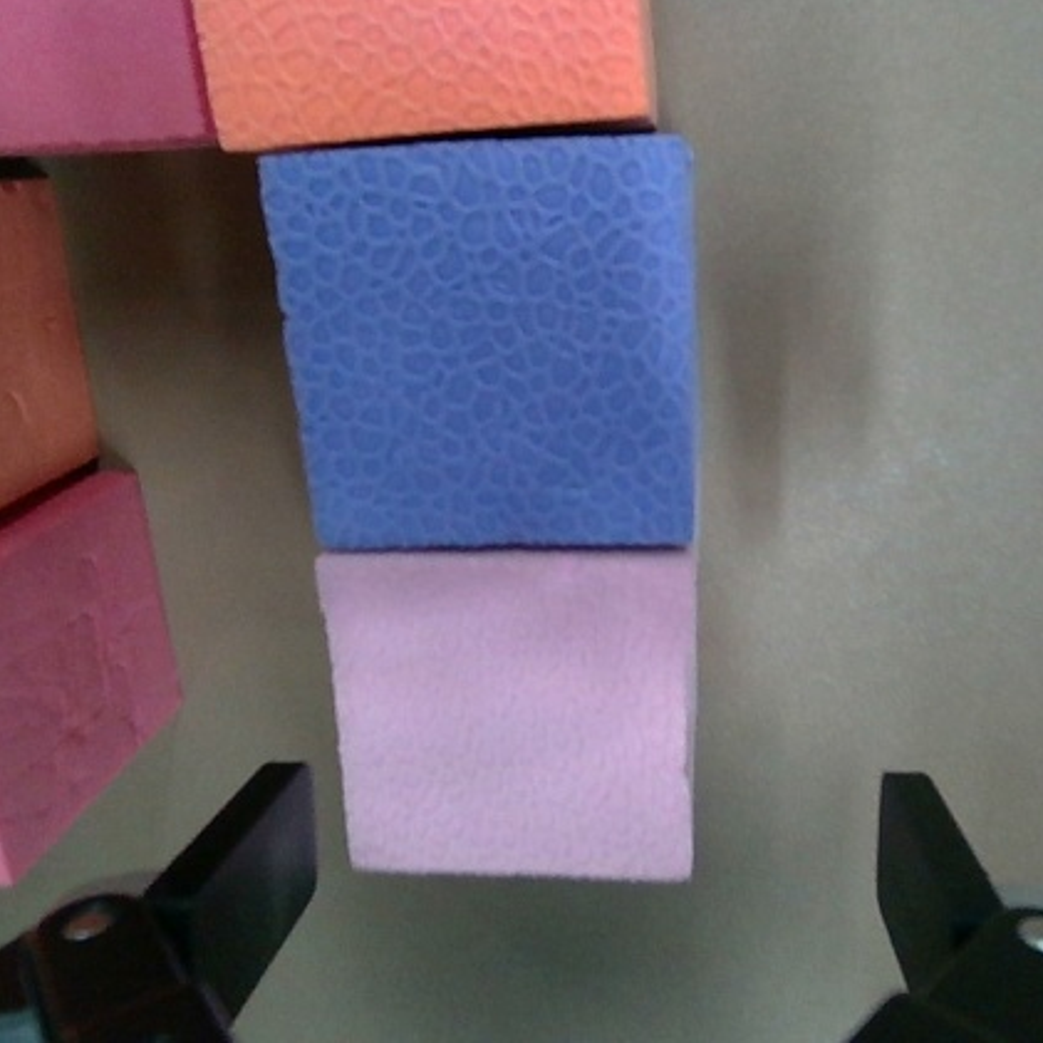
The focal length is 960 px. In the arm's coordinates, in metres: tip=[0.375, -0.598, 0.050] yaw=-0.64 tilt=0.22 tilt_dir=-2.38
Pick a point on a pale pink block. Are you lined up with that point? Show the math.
Pale pink block: at (511, 712)
Spot straight below the gripper: (599, 822)
Gap right in the image: about -0.013 m
Gap up in the image: about 0.024 m
Image right, in the arm's axes = (cos(yaw), sin(yaw)) = (cos(-0.64), sin(-0.64)) = (0.802, -0.597)
Image up, in the arm's axes = (-sin(yaw), cos(yaw)) = (0.597, 0.802)
Move = gap right * image right + gap up * image up = -0.013 * (0.802, -0.597) + 0.024 * (0.597, 0.802) = (0.004, 0.027) m
Goal = tip + move = (0.375, -0.598) + (0.004, 0.027) = (0.379, -0.571) m
Distance to move = sqrt(0.004^2 + 0.027^2) = 0.027 m
Lined up (within 0.02 m)? 0.027 >= 0.02, so no
